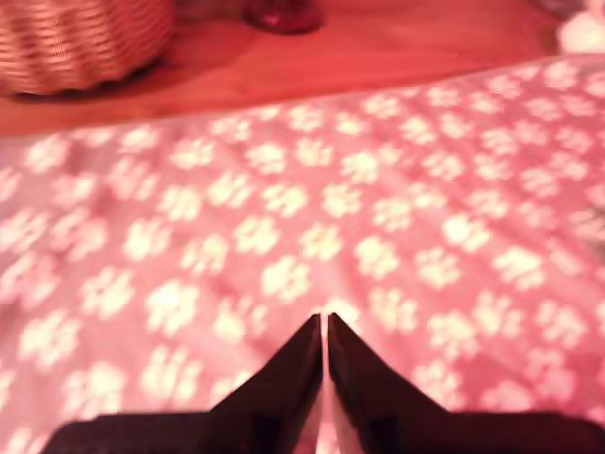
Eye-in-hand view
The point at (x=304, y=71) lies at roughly 17.3 in from the camera.
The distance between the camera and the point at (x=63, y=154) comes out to 13.3 in.
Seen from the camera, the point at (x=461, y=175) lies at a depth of 14.6 in.
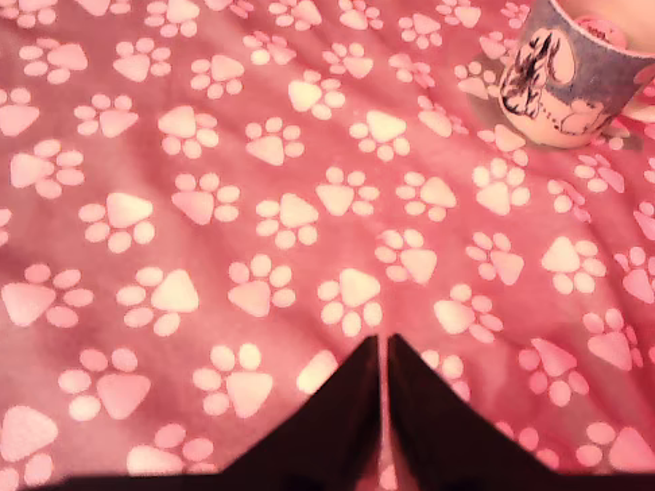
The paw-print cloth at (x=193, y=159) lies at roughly 12.3 in from the camera.
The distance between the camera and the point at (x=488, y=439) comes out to 3.3 in.
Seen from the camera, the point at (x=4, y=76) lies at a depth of 12.5 in.
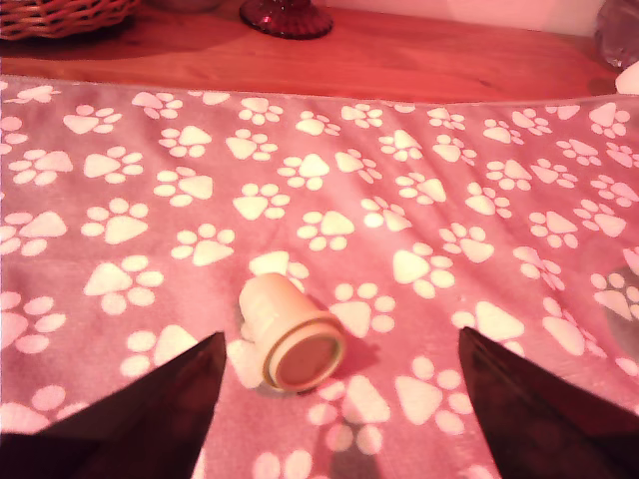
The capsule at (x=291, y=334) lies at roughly 6.5 in from the camera.
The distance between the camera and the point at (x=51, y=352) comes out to 7.0 in.
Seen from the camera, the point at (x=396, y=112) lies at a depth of 13.6 in.
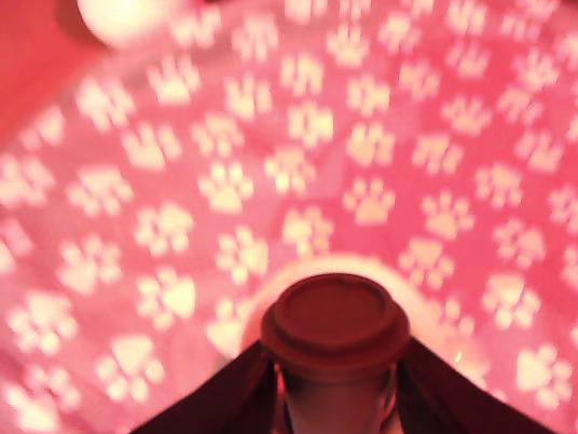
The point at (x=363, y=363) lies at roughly 3.8 in from the camera.
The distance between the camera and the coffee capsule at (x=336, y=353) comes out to 3.8 in.
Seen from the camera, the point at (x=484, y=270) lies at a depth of 11.2 in.
